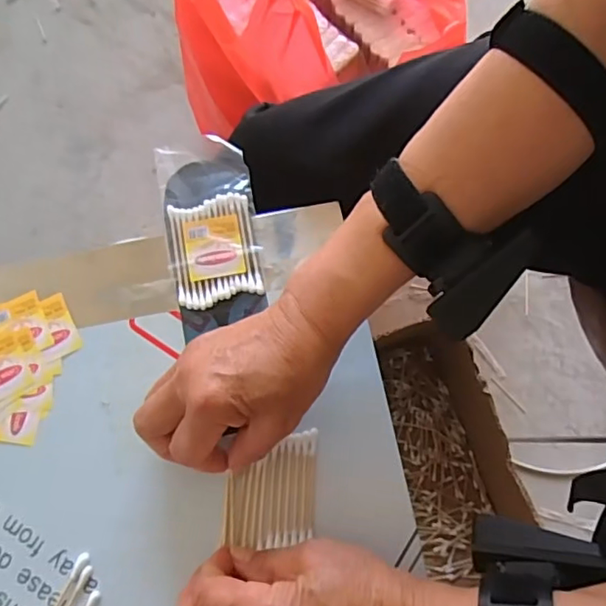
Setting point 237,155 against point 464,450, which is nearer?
point 237,155

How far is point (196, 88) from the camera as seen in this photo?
0.763 meters

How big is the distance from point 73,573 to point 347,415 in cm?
19.6

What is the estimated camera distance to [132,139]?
92.4 centimetres

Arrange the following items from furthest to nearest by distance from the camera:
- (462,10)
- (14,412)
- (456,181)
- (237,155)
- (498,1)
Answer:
(498,1)
(462,10)
(237,155)
(14,412)
(456,181)

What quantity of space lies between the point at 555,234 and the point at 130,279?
29.5cm

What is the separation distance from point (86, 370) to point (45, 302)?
0.187 feet

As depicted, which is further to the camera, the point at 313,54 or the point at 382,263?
the point at 313,54

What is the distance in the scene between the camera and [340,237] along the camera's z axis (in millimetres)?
310

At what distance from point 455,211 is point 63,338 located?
26.9 centimetres

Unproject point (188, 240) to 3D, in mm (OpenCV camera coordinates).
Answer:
(-81, -44, 392)

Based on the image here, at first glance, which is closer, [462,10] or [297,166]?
[297,166]

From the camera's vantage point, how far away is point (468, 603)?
0.284 metres

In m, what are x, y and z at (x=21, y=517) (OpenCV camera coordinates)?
(-0.179, 0.136, 0.354)

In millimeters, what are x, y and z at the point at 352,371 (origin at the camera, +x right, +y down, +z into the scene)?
(33, 47, 377)

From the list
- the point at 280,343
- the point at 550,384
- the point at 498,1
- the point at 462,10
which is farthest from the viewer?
the point at 498,1

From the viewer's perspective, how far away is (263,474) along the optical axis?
0.355 m

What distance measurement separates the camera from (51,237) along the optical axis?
895mm

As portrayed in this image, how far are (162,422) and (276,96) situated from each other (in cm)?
45.1

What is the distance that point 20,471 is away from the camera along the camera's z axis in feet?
1.183

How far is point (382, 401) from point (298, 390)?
0.282 feet

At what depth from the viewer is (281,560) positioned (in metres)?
0.321

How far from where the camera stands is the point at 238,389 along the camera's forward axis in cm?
29.8
